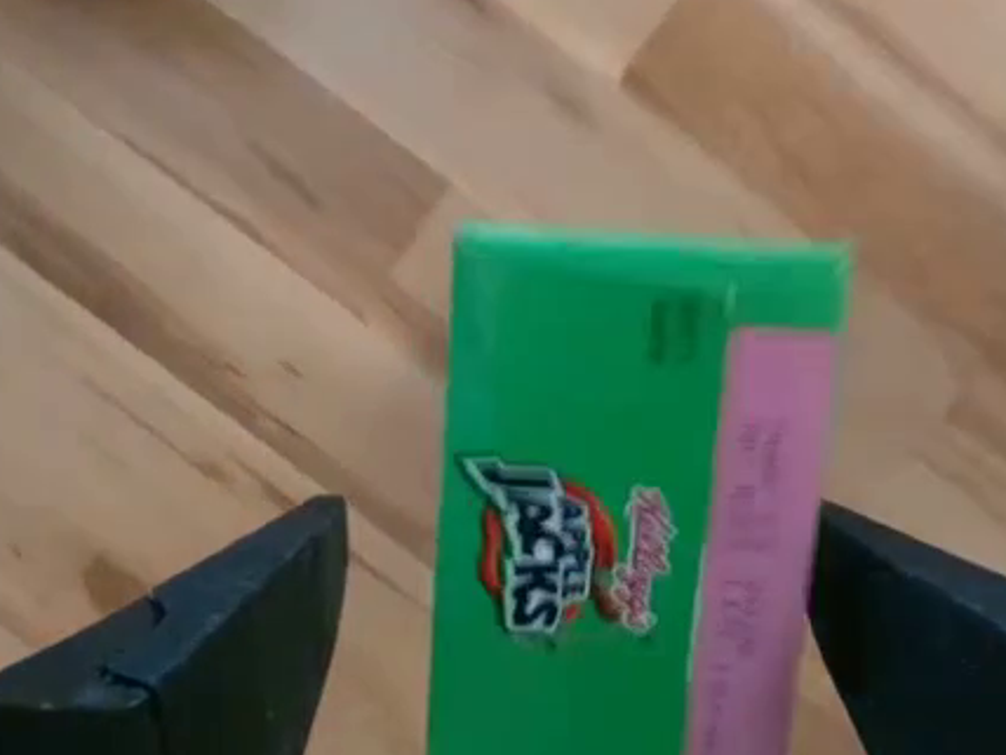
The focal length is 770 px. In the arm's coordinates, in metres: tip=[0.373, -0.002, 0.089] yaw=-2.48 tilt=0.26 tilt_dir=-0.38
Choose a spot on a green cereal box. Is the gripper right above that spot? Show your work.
Green cereal box: pixel (645, 344)
Going straight down, the gripper lands at: (580, 530)
Gap right in the picture ≈ 0.008 m
Gap up in the picture ≈ 0.028 m
Picture right, in the arm's axes = (cos(yaw), sin(yaw)) = (cos(-2.48), sin(-2.48)) = (-0.789, -0.614)
Picture up, in the arm's axes = (-sin(yaw), cos(yaw)) = (0.614, -0.789)
Move = gap right × picture right + gap up × picture up = 0.008 × (-0.789, -0.614) + 0.028 × (0.614, -0.789) = (0.011, -0.027) m
New position = tip + move = (0.373, -0.002) + (0.011, -0.027) = (0.384, -0.029) m
Length of the move = √(0.011² + (-0.027)²) = 0.029 m
Lined up (within 0.02 m)? 0.029 ≥ 0.02, so no
